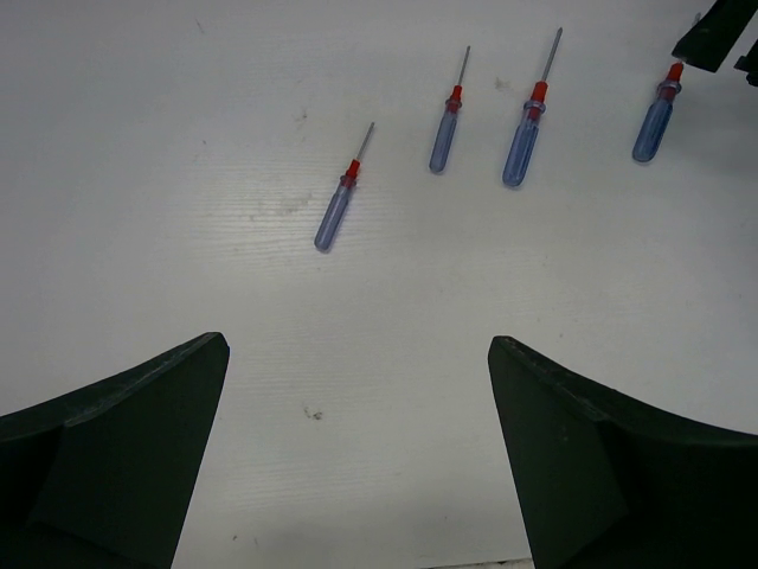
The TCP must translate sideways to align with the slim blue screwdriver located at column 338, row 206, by 0.03 metres left.
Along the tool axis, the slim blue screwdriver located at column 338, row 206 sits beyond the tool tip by 0.24 metres.
